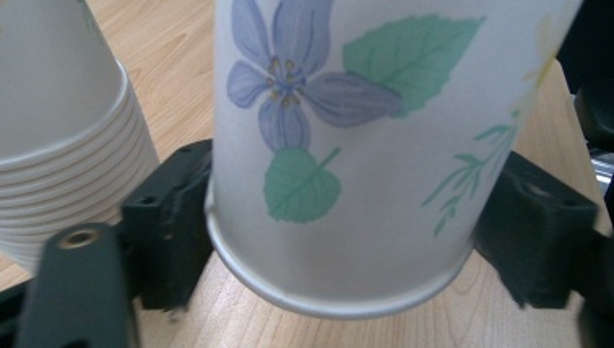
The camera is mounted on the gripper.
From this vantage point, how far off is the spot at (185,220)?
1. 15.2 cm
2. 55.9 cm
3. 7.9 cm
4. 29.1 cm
3
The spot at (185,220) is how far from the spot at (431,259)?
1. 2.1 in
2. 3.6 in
1
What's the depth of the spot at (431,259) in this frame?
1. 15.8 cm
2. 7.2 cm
2
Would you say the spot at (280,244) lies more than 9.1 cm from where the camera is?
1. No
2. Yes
1
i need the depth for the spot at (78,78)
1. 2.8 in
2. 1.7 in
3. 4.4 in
3
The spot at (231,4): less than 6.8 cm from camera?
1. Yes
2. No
1
